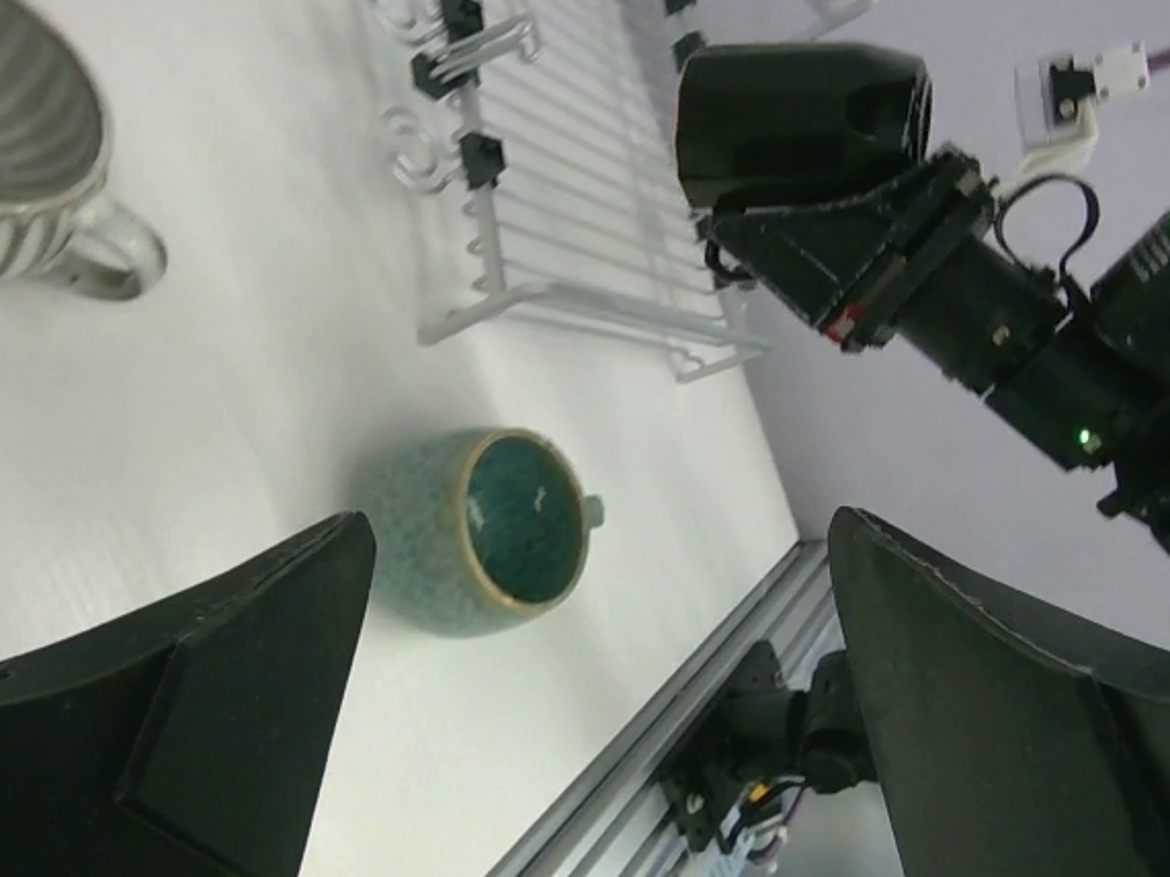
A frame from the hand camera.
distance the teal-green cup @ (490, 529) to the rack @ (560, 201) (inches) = 12
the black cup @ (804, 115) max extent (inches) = 5
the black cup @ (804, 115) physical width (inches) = 3
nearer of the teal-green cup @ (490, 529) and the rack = teal-green cup
